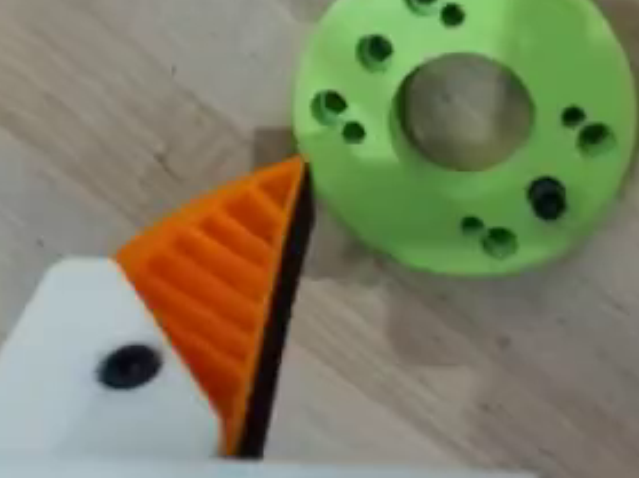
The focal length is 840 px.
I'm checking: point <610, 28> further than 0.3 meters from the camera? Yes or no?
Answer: no
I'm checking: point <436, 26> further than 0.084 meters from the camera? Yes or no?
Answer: yes
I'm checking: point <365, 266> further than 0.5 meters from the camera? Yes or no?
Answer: no
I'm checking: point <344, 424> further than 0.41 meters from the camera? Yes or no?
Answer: no
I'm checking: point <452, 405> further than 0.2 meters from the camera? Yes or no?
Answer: yes
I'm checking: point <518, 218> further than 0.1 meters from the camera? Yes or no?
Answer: yes
